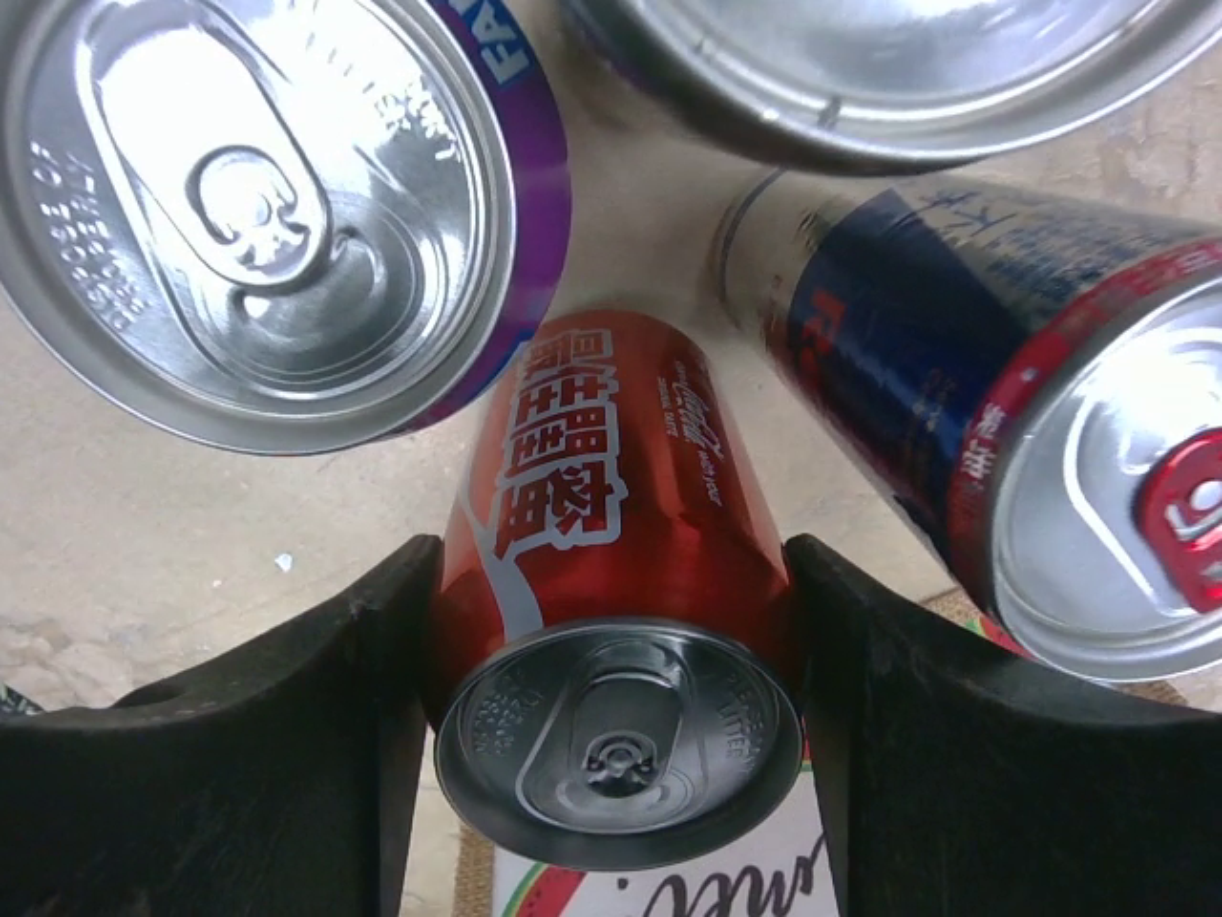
Is the red cola can seen at x=617, y=644 more than 3 centimeters in width?

Yes

Tell me the distance from the camera to the red cola can seen at x=617, y=644. Reply in plain English.

Depth: 10.0 centimeters.

Tell me the distance from the viewpoint to the purple can seen at x=287, y=220. Reply in plain English.

7.6 centimeters.

